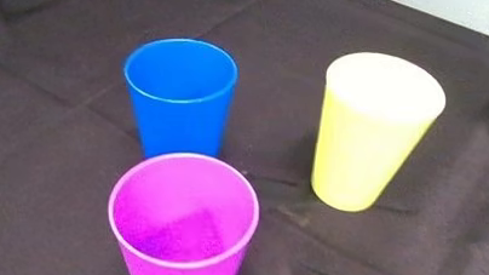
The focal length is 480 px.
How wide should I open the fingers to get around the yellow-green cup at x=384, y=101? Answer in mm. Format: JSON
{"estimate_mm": 54}
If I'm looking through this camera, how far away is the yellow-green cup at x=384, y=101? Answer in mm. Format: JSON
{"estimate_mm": 289}
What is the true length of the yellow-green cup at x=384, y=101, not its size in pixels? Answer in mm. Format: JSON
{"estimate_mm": 93}
